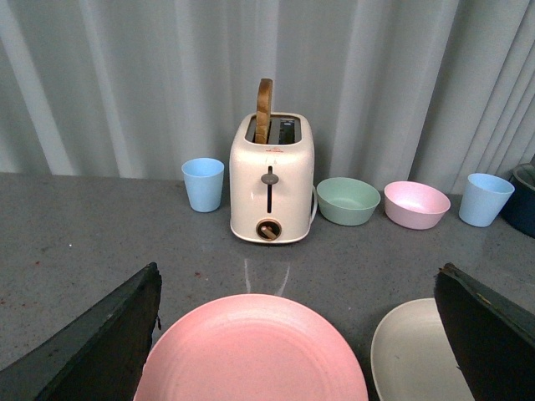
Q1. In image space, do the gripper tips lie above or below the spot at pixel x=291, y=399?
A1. In the picture, the gripper tips are above the spot at pixel x=291, y=399.

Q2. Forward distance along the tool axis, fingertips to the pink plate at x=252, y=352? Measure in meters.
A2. About 0.176 meters along the axis.

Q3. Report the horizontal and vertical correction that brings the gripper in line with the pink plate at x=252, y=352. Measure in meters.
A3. Correction is 0.026 meters to the left and 0.276 meters down.

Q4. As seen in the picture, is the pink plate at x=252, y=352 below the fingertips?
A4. Yes.

